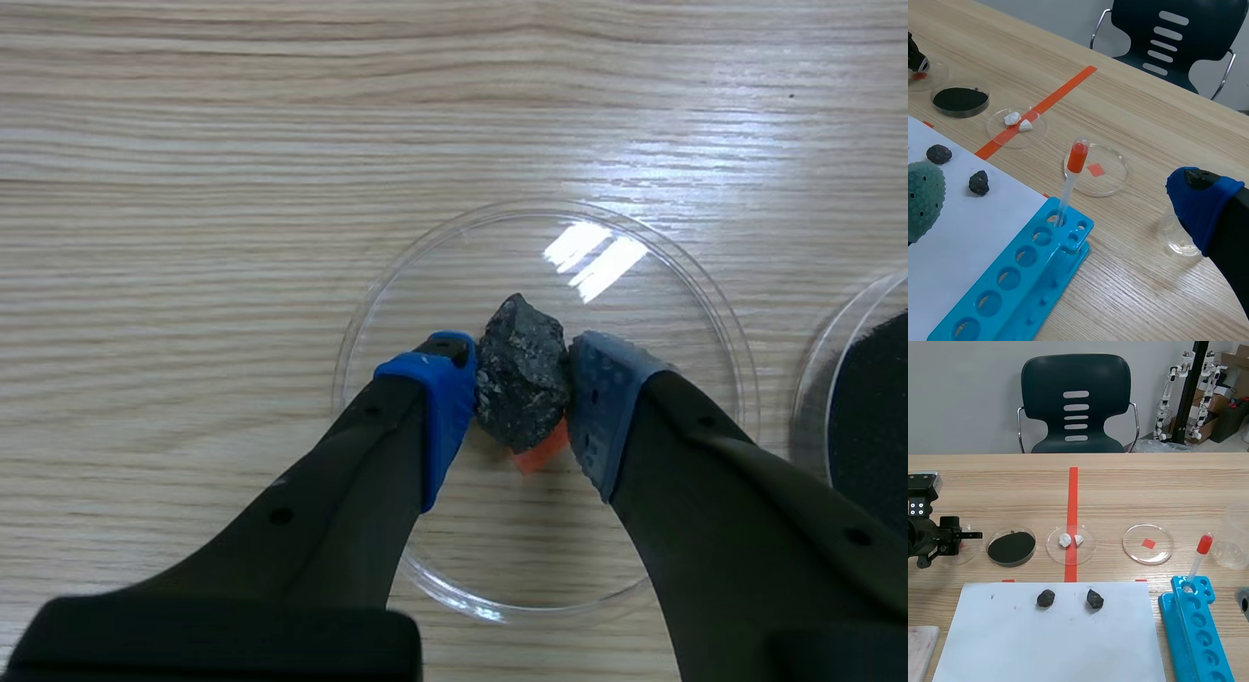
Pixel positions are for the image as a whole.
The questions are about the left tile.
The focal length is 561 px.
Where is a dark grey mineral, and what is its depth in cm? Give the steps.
Position in the image: (516, 356)
Opposite edges: (476, 374), (567, 374)
Size in the image = 567 − 476 = 91 px
True size ≈ 2.1 cm
Distance from the camera = focal length × true size ÷ size in the image = 561 × 2.1 ÷ 91 = 12.9 cm
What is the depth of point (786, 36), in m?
0.139
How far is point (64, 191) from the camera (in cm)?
13.4
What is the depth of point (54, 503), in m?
0.128
